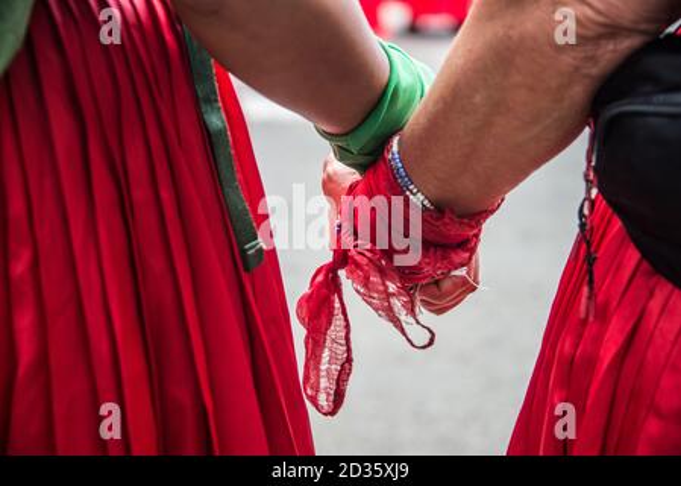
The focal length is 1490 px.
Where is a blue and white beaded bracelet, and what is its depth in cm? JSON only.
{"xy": [407, 178], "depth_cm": 91.8}
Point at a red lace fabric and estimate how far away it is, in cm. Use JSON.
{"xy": [376, 278], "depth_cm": 96.5}
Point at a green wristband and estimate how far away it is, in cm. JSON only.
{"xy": [384, 111], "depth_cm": 90.9}
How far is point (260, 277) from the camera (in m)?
0.883
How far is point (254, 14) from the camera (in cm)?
80.3
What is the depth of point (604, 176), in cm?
76.9
